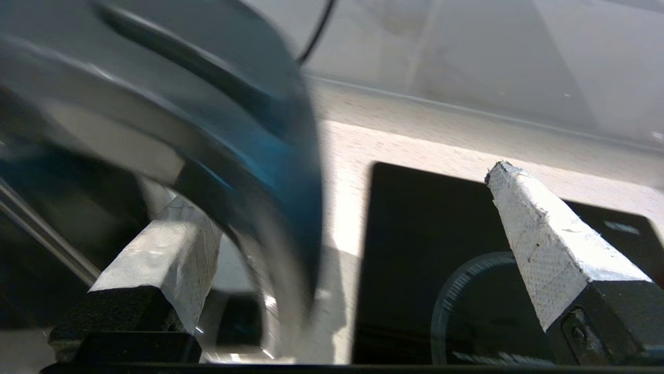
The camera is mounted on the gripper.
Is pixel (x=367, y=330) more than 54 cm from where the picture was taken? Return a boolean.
False

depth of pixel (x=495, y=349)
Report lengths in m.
Around 0.287 m.

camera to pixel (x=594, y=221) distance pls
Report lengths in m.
I'd estimate 0.389 m.

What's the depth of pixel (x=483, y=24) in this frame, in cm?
Estimated at 30.7 cm.

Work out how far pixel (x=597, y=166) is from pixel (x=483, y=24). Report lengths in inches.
The distance is about 10.1 in.

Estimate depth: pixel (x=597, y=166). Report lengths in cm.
Approximately 41.8 cm.

